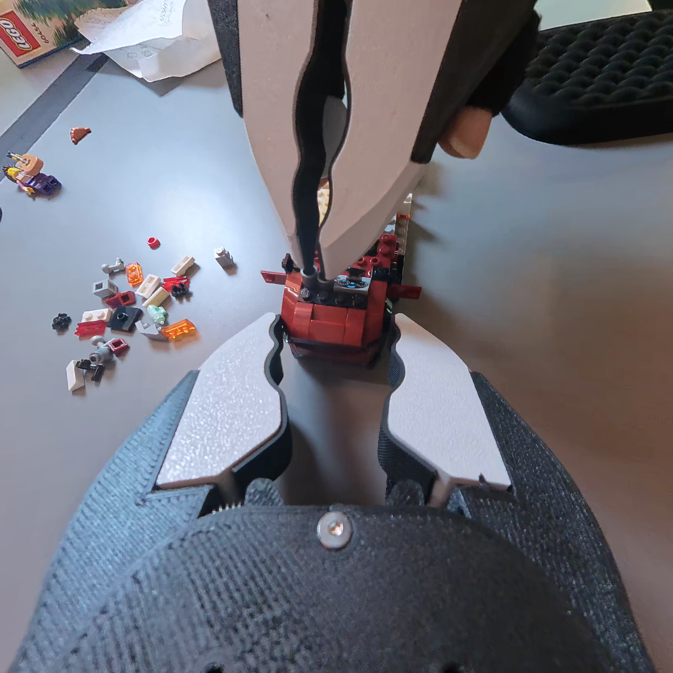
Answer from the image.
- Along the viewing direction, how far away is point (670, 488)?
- 4.8in
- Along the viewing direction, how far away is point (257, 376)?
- 3.5in
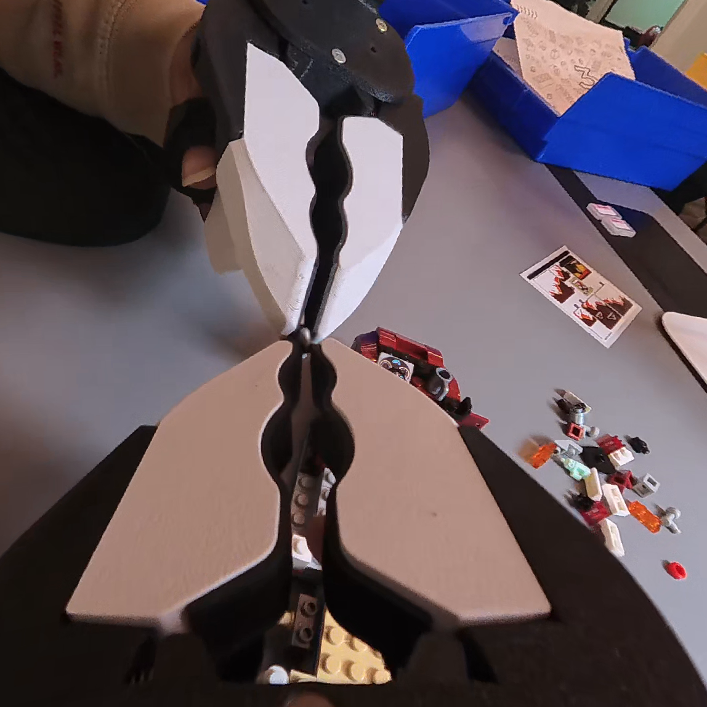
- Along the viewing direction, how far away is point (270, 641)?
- 6.1in
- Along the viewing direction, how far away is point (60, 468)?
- 6.6in
